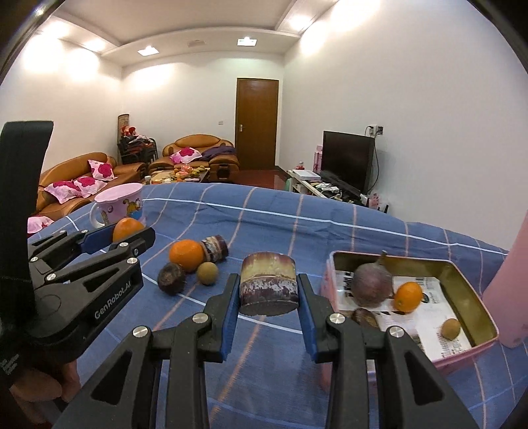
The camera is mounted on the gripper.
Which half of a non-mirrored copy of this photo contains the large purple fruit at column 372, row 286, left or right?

right

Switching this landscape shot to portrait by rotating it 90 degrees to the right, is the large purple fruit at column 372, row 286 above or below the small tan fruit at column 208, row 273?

below

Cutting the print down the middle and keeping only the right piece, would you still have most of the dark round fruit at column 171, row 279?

no

